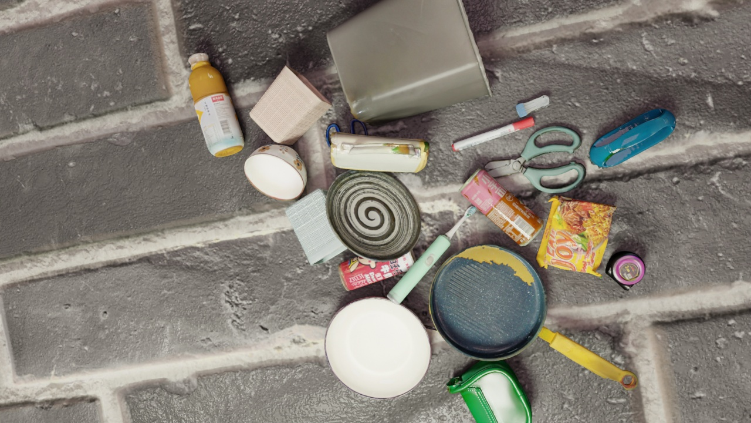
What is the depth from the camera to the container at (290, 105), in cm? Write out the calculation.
Edges: (311, 83), (263, 131)
True size parallel to the image plane ≈ 12.1 cm
Apparent size = sqrt((311 - 263)^2 + (131 - 83)^2) = 68 px
Focal length ≈ 540 px
Depth = focal length * true size / apparent size = 540 * 12.1 / 68 = 96.1 cm
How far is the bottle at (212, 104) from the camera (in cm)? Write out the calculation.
Edges: (196, 53), (230, 155)
True size parallel to the image plane ≈ 19.9 cm
Apparent size = sqrt((230 - 196)^2 + (155 - 53)^2) = 108 px
Depth = focal length * true size / apparent size = 540 * 19.9 / 108 = 99.5 cm
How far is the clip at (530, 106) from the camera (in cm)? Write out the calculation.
Edges: (516, 111), (549, 100)
True size parallel to the image plane ≈ 6.1 cm
Apparent size = sqrt((549 - 516)^2 + (111 - 100)^2) = 35 px
Depth = focal length * true size / apparent size = 540 * 6.1 / 35 = 94.1 cm
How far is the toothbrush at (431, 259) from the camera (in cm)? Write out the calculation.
Edges: (474, 206), (392, 300)
True size parallel to the image plane ≈ 21.7 cm
Apparent size = sqrt((474 - 392)^2 + (300 - 206)^2) = 125 px
Depth = focal length * true size / apparent size = 540 * 21.7 / 125 = 93.7 cm
